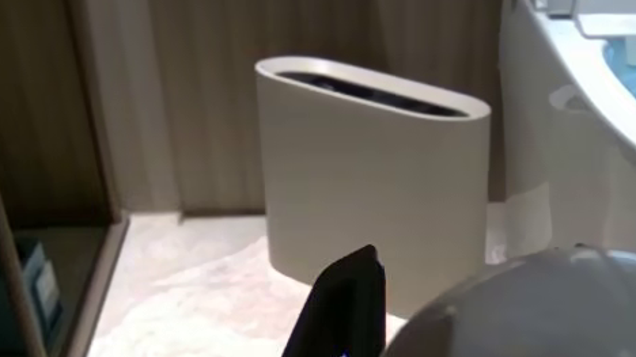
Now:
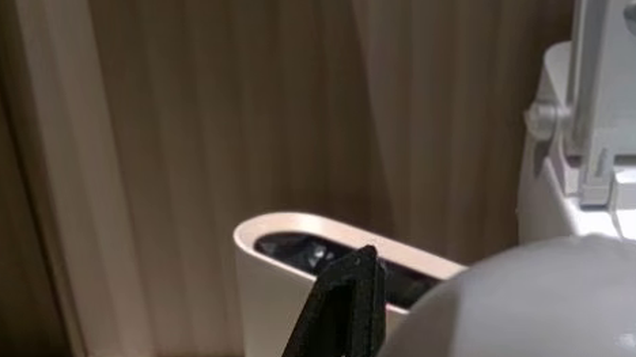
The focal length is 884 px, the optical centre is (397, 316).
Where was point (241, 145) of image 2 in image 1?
[258, 2]
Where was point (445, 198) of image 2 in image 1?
[436, 54]
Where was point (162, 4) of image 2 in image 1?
out of view
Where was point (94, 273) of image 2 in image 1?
[128, 126]
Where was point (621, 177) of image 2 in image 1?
out of view
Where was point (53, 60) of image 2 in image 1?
out of view
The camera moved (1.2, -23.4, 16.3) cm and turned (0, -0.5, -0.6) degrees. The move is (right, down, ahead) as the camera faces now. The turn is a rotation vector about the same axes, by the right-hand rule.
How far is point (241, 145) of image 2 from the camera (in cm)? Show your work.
Same point in image 1: (258, 2)
Lens distortion: small
With the camera's turn undone = (258, 2) rotated by (0, 0.5, 0.6) degrees = (269, 1)
Shift in y = 1 − 145 = -144 px
Pixels from centre = 1 − 316 = -315 px
Depth = (focal length × move down − pixels from centre × move ahead) ÷ shift = (884 × (-23.4) − (-315) × 16.3) ÷ (-144) = (-20685.6 − (-5134.5)) ÷ (-144) = -15551.1 ÷ (-144) = 108.0 cm
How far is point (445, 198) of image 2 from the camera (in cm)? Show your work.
Same point in image 1: (436, 54)
Lens distortion: small
With the camera's turn undone = (436, 54) rotated by (0, 0.5, 0.6) degrees = (446, 54)
Shift in y = 54 − 198 = -144 px
Pixels from centre = 54 − 316 = -262 px
Depth = (focal length × move down − pixels from centre × move ahead) ÷ shift = (884 × (-23.4) − (-262) × 16.3) ÷ (-144) = (-20685.6 − (-4270.6)) ÷ (-144) = -16415 ÷ (-144) = 114.0 cm
